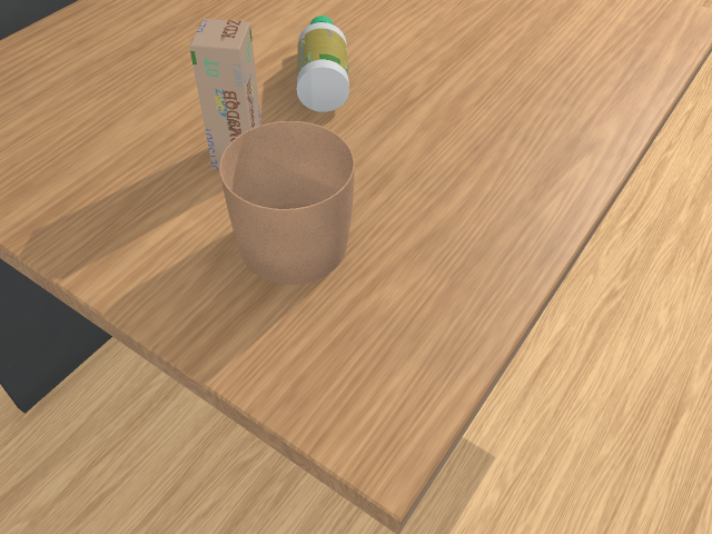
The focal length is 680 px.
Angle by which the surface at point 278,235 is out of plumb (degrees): 2°
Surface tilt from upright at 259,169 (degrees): 3°
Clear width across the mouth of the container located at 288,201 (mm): 110 mm
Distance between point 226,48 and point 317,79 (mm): 163 mm
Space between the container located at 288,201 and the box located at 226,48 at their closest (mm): 52 mm
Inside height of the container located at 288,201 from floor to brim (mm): 96 mm
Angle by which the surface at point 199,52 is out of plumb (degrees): 1°
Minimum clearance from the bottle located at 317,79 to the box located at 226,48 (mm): 67 mm
